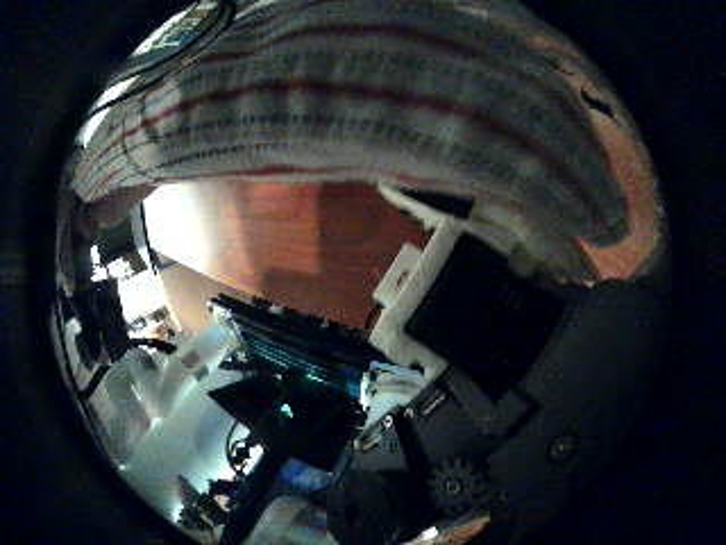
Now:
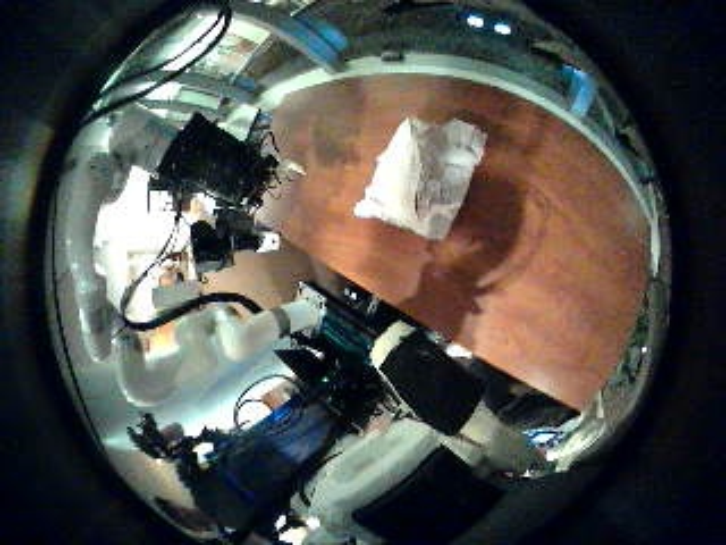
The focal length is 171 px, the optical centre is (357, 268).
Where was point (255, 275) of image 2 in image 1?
hidden
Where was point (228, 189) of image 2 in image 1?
moved
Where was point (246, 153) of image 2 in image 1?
moved
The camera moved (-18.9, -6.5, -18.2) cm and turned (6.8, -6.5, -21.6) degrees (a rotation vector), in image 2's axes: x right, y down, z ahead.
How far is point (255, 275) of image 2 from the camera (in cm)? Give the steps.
Same point in image 1: hidden, so can't triangulate
Depth by eye ~ 219.6 cm
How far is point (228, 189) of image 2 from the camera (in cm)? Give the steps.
Same point in image 1: it moved, so can't triangulate
Depth by eye ~ 16.3 cm
